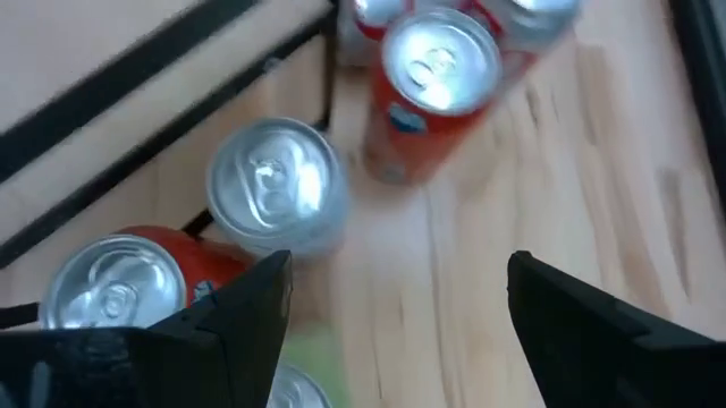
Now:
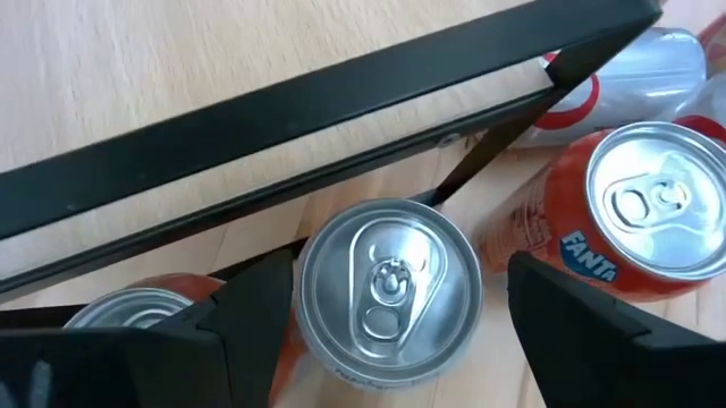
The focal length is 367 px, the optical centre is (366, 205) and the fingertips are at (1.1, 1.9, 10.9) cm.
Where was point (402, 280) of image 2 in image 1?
[278, 170]
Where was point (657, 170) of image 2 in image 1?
[428, 43]
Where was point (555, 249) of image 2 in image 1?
[388, 120]
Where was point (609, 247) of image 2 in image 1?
[414, 105]
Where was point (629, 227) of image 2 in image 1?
[421, 86]
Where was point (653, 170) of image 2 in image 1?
[426, 44]
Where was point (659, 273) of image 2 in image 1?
[451, 111]
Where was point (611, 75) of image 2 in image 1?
out of view
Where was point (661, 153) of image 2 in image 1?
[428, 31]
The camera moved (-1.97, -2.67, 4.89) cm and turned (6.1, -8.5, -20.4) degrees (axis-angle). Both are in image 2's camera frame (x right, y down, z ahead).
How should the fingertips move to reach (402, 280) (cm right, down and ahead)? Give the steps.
Same point in image 1: (278, 170)
Lens distortion: small
With the camera's turn undone = (278, 170) rotated by (-6.1, 8.5, 20.4) degrees = (344, 191)
Disparity in y = 191 - 280 = -89 px
Pixels from centre = 191 - 205 = -14 px
Depth = (focal length · move down - pixels from centre · move ahead) / disparity = (367 · (-2.67) - (-14) · 4.89) / (-89) = (-979.89 - (-68.46)) / (-89) = -911.43 / (-89) = 10.2 cm
Right of the camera = (x - centre x) · depth / focal length = (402 - 366) · 10.2 / 367 = 1.0 cm
Down from the camera = (y - centre y) · depth / focal length = (280 - 205) · 10.2 / 367 = 2.1 cm
Offset = (right, down, depth) - fingertips = (1.0, 2.1, 10.2) - (1.1, 1.9, 10.9) = (-0.1, 0.2, -0.7) cm
If I closed now, would that point be between the fingertips? yes
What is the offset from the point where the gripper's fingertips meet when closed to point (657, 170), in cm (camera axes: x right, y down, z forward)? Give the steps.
Same point in image 1: (428, 43)
Lens distortion: small
With the camera's turn undone = (428, 43) rotated by (-6.1, 8.5, 20.4) degrees = (529, 122)
Disparity in x = 529 - 657 = -128 px
Pixels from centre = 529 - 366 = 163 px
Depth = (focal length · move right - pixels from centre · move ahead) / disparity = (367 · (-1.97) - 163 · 4.89) / (-128) = (-722.99 - 797.07) / (-128) = -1520.06 / (-128) = 11.9 cm
Right of the camera = (x - centre x) · depth / focal length = (657 - 366) · 11.9 / 367 = 9.4 cm
Down from the camera = (y - centre y) · depth / focal length = (170 - 205) · 11.9 / 367 = -1.1 cm
Offset = (right, down, depth) - fingertips = (9.4, -1.1, 11.9) - (1.1, 1.9, 10.9) = (8.3, -3.0, 1.0) cm
If I closed now, would that point be between the fingertips? no
